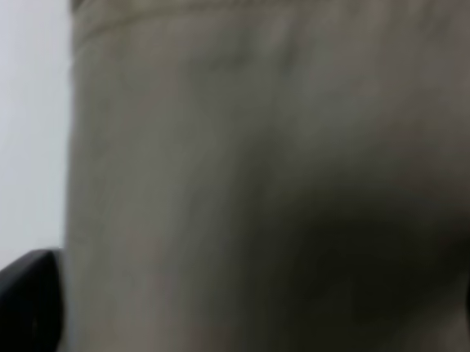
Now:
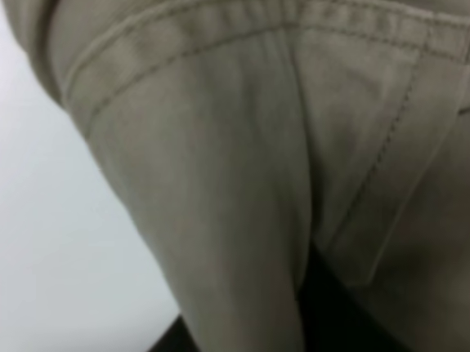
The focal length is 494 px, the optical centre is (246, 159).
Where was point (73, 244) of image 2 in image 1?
out of view
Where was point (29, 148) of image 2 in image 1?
out of view
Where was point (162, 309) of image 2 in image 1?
out of view
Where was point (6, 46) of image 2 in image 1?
out of view
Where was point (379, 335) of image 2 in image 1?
on the gripper
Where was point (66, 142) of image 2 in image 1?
out of view
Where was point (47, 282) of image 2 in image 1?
out of view
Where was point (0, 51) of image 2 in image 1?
out of view
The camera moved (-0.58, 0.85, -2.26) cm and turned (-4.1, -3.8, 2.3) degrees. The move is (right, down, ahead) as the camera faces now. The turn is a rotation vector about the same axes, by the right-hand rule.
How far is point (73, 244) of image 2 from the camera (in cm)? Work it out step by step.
Same point in image 1: out of view, so can't triangulate
Depth ≈ 14.8 cm
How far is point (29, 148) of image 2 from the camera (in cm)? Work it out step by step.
Same point in image 1: out of view, so can't triangulate
Depth ≈ 14.2 cm
